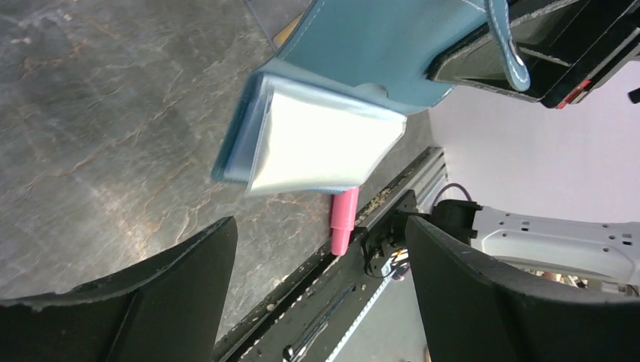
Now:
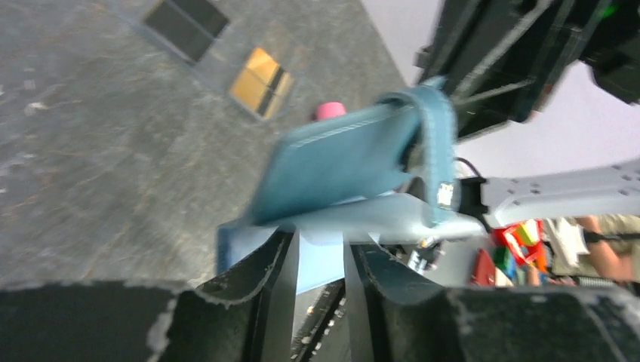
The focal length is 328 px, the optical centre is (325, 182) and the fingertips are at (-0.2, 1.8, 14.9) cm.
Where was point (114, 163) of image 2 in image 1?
[148, 60]
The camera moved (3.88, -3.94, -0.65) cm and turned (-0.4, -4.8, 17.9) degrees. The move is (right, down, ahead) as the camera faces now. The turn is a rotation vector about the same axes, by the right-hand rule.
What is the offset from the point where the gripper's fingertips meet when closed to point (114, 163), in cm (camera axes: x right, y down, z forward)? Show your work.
In image 1: (148, 60)
Lens distortion: small
With the camera's turn undone = (148, 60) rotated by (0.4, 4.8, -17.9) degrees = (154, 117)
Disparity in y = 117 − 163 = -46 px
Pixels from centre = 117 − 182 = -65 px
Depth = (focal length × move down − pixels from centre × move ahead) / disparity = (328 × (-3.94) − (-65) × (-0.65)) / (-46) = (-1292.32 − 42.25) / (-46) = -1334.57 / (-46) = 29.0 cm
Right of the camera ≈ -18.9 cm
Down from the camera ≈ -1.7 cm
Offset = (right, down, depth) − fingertips = (-18.9, -1.7, 29.0) − (-0.2, 1.8, 14.9) = (-18.7, -3.5, 14.1) cm
If I closed now, would that point be between the fingertips? no
